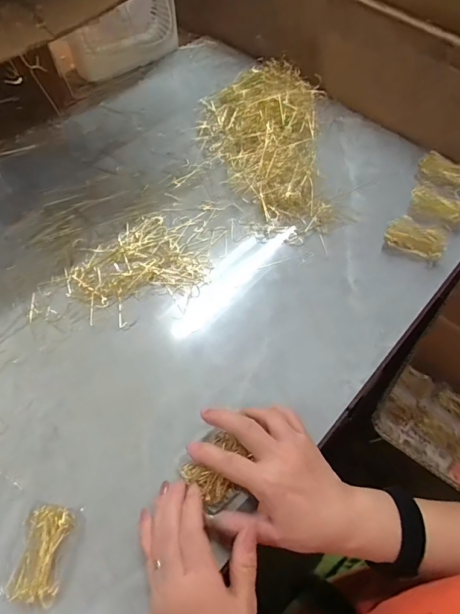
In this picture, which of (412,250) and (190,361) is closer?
(190,361)

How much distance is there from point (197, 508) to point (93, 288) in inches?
10.92

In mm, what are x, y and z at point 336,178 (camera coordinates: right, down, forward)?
(164, -196, 622)

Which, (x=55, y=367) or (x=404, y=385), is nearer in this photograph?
(x=55, y=367)

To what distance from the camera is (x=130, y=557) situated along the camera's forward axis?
1.142ft

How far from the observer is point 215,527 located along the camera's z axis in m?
0.332

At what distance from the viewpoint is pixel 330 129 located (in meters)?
0.650

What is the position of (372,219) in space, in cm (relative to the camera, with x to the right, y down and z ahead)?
(19.1, -11.7, 54.0)

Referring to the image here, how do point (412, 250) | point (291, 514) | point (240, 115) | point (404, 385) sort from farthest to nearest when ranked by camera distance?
point (404, 385) > point (240, 115) > point (412, 250) > point (291, 514)

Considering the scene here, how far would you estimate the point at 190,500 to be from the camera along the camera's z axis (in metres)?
0.321

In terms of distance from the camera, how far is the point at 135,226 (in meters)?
0.533

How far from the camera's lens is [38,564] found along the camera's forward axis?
32.9cm

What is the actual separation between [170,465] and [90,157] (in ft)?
1.487

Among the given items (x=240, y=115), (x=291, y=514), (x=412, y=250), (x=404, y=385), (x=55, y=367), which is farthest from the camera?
(x=404, y=385)

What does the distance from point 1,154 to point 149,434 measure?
0.473m

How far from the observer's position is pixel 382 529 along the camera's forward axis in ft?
1.053

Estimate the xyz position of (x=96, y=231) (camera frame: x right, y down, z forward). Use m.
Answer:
(-0.171, -0.096, 0.532)

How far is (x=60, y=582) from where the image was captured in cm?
32.9

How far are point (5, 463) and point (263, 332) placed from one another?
28.7cm

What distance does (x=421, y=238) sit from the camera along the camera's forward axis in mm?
509

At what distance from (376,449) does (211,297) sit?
1.100ft

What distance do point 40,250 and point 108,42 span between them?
427mm
